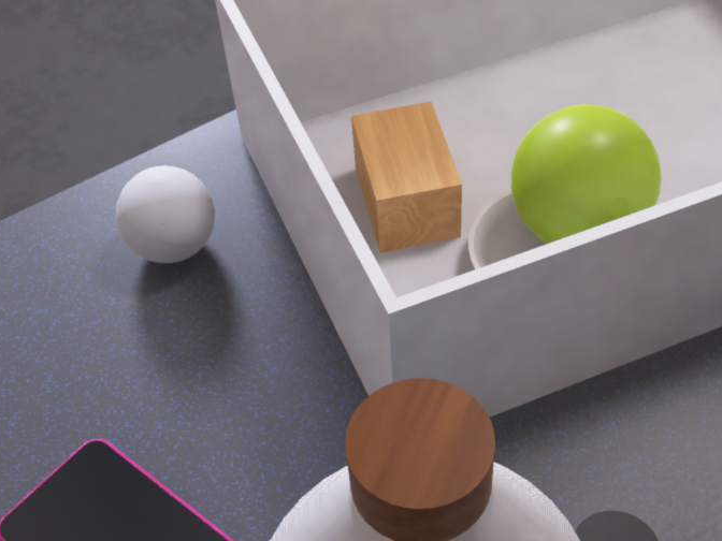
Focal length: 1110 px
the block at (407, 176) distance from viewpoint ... 0.632 meters
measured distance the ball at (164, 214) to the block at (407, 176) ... 0.138 meters
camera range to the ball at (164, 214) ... 0.623 meters
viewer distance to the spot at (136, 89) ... 1.728 meters
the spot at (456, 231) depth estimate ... 0.656 meters
